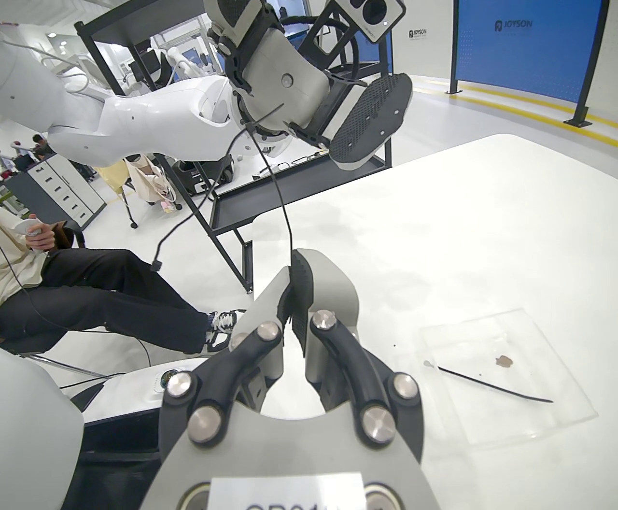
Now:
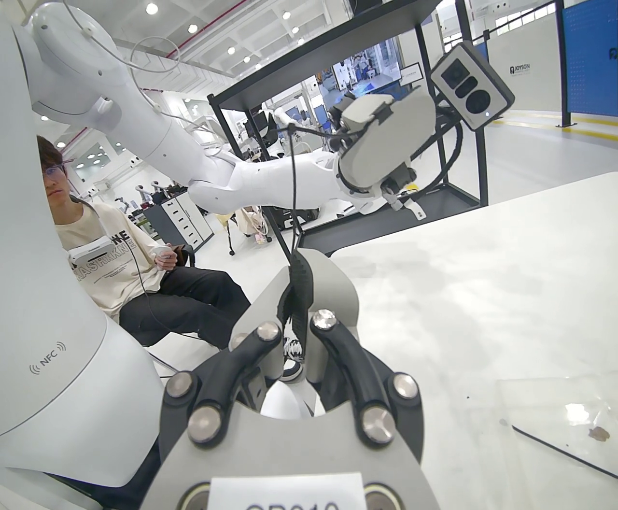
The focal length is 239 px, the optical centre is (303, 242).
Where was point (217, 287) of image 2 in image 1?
[120, 269]
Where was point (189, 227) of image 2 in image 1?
[71, 198]
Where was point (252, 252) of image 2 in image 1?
[159, 223]
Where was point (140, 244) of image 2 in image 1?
[4, 228]
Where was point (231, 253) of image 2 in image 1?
[133, 226]
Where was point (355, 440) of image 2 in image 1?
on the gripper
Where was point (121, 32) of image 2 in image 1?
out of view
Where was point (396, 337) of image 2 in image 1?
hidden
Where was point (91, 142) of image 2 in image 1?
out of view
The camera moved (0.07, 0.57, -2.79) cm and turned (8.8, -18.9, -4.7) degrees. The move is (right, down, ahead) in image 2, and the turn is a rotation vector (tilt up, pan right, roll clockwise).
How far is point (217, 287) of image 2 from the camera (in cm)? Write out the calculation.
In image 1: (120, 269)
Lens distortion: small
With the camera's turn undone = (120, 269) rotated by (-8.8, 18.9, 4.7) degrees = (218, 289)
Parallax in y = 289 - 287 = 2 px, too small to triangulate
Depth by eye: about 92.4 cm
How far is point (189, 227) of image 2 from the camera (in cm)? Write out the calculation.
In image 1: (71, 198)
Lens distortion: too large to triangulate
Depth by eye: about 294.6 cm
